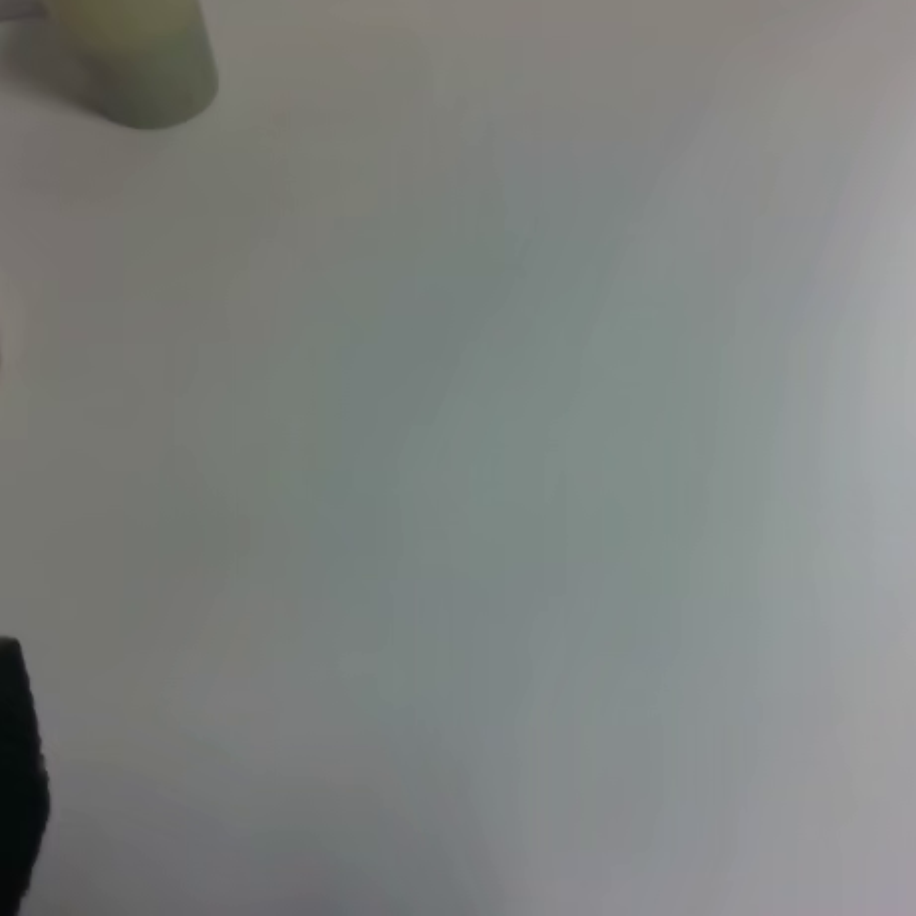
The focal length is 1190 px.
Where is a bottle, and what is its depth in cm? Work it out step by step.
Pixel: (132, 20)
Opposite edges: (74, 51), (201, 19)
Span in pixels = sqrt((201 - 74)**2 + (51 - 19)**2) = 131 px
Actual span ~ 5.4 cm
Distance = focal length * actual span / span in pixels = 1190 * 5.4 / 131 = 49.1 cm
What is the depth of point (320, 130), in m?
0.528
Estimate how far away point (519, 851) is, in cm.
32.4
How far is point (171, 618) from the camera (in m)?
0.382
